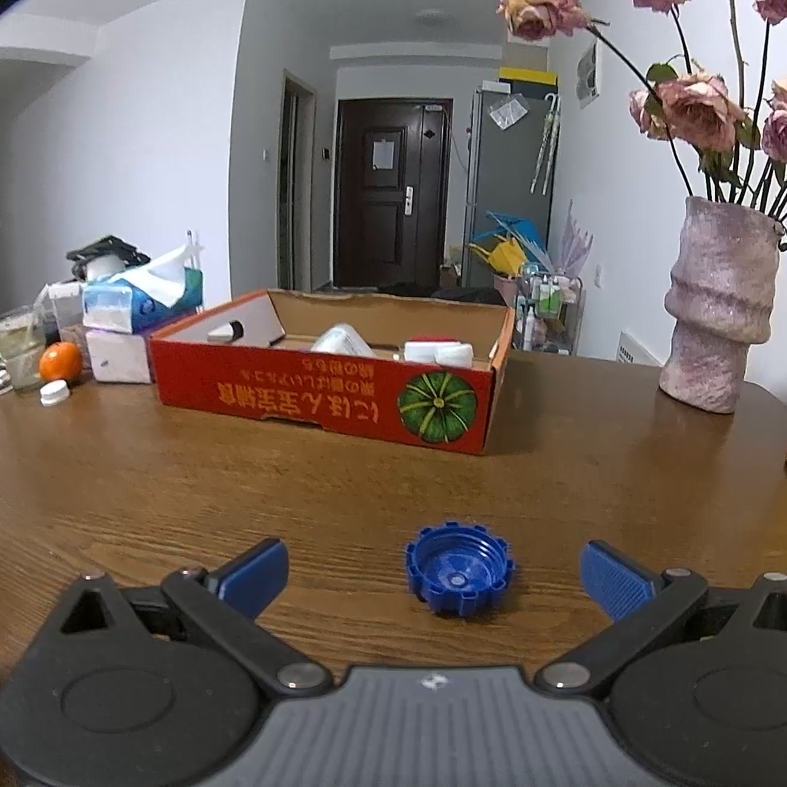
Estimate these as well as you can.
(1) Of the pink vase and the blue bottle cap at (461,569), is the blue bottle cap at (461,569) the one that isn't nearer the camera?
Solution: no
(2) To push the pink vase away from the blue bottle cap at (461,569), should I put my hand on the right or left side of the pink vase, as seen from the camera?
Solution: left
(3) In a camera coordinate system whose z axis points into the scene, would the blue bottle cap at (461,569) sit at a higher z than the pink vase?
Solution: no
(4) In this frame rotated by 180 degrees, is the blue bottle cap at (461,569) to the left or right of the pink vase?
Solution: right
(5) A graduated filter darkens the photo progressively toward its bottom edge. Which of the blue bottle cap at (461,569) or the pink vase gets darkened more?
Solution: the blue bottle cap
